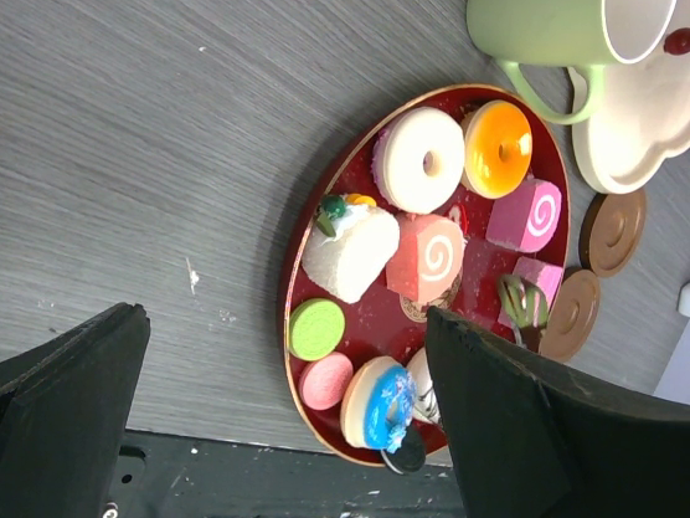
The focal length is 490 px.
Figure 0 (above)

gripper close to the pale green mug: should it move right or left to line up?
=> Right
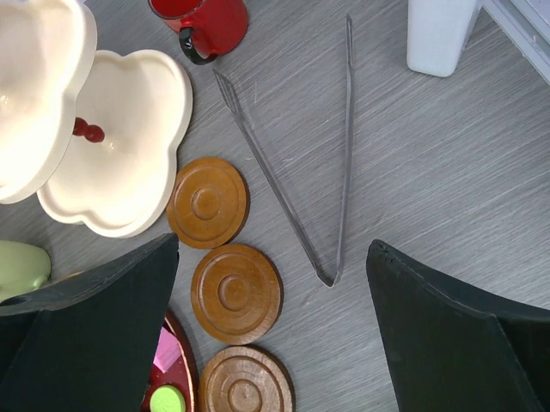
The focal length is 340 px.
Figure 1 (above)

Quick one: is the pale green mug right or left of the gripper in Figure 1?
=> Left
